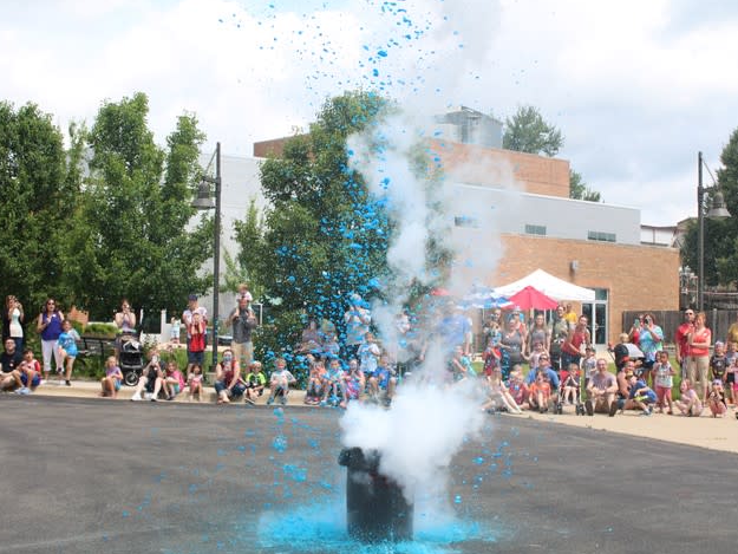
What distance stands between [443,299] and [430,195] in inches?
32.8

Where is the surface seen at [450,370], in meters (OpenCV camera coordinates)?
(0.65, 0.74, 8.26)

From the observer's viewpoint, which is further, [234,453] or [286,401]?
[286,401]

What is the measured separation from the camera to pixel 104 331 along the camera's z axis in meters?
27.7

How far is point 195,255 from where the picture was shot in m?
27.1

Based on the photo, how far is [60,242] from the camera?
27588 millimetres

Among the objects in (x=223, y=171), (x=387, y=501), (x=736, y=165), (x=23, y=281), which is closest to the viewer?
(x=387, y=501)

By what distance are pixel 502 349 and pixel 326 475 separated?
1068 cm

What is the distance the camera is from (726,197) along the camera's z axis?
61885 millimetres

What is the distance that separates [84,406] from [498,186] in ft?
38.9

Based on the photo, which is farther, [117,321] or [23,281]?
[23,281]

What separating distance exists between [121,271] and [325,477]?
1714 cm

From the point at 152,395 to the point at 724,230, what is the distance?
166 ft

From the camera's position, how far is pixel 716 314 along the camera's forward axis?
36758 millimetres

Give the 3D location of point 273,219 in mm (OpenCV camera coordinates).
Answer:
(-2189, -1324, 23748)

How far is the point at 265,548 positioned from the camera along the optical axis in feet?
23.5

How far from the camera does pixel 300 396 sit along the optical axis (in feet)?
68.8

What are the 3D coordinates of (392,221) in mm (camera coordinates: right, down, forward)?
(184, -433, 8094)

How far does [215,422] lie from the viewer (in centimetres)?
1554

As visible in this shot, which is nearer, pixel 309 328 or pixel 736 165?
pixel 309 328

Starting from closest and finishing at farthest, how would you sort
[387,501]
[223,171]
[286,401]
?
[387,501]
[286,401]
[223,171]

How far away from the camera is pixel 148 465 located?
10976 millimetres

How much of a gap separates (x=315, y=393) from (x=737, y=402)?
8.16 metres
